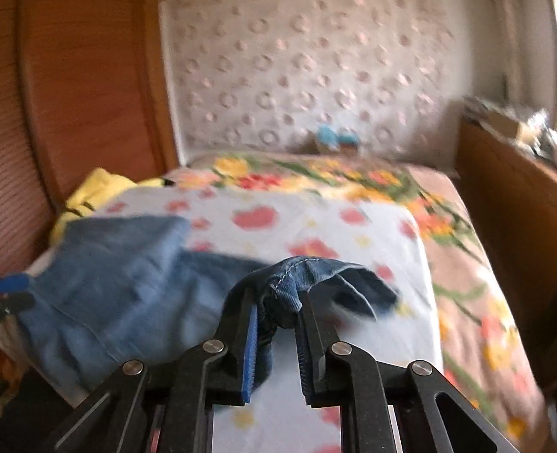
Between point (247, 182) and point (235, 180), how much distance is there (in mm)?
65

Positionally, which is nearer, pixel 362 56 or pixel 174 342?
pixel 174 342

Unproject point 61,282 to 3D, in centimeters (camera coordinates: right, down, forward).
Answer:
(-32.4, 8.4, 29.1)

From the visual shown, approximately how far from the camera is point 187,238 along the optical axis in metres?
0.409

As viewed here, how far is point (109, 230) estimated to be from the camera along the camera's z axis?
0.343 meters

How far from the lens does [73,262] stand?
1.044 ft

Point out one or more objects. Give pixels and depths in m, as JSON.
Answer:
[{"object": "bed", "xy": [275, 430], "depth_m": 0.170}]

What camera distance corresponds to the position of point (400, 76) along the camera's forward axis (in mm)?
1562

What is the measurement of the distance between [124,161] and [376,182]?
1.202 m

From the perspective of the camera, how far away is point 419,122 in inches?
66.87

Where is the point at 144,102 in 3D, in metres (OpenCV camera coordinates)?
(-0.694, -0.643, 1.142)

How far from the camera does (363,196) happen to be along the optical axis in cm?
107.4

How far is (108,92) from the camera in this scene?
0.894 metres

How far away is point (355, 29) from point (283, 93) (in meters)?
0.766

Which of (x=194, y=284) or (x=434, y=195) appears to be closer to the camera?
(x=194, y=284)

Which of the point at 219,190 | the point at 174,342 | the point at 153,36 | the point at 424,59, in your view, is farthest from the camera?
the point at 153,36

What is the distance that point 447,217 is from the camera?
2.908 feet

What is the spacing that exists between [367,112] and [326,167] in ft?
2.786
